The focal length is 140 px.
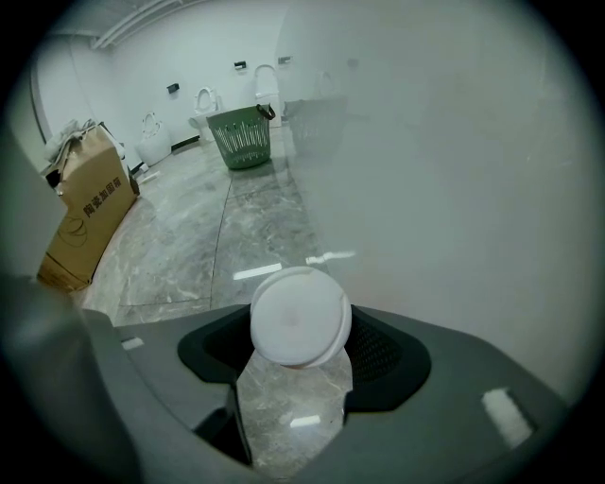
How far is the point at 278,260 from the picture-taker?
33.9 cm

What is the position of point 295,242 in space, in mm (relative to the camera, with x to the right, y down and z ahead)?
(-22, 17, 373)

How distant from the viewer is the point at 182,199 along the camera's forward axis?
0.559 m

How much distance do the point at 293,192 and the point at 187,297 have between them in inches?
18.54

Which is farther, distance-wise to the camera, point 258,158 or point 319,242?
point 258,158

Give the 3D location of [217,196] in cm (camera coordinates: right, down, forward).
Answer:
(-36.7, -17.0, 54.5)

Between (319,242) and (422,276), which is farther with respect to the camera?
(319,242)

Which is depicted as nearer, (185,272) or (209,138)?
(185,272)

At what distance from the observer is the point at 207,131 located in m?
1.391

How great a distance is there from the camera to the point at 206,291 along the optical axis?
0.940 ft

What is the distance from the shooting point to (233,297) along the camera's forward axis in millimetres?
280

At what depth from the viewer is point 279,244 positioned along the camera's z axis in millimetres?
371

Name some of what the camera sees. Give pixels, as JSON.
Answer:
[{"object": "round white cap", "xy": [299, 316]}]

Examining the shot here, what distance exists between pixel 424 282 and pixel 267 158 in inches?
33.79

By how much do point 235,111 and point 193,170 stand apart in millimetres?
608

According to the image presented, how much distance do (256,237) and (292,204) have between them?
171 millimetres

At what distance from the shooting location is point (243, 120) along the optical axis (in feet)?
1.688

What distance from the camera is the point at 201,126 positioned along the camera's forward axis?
1.282m
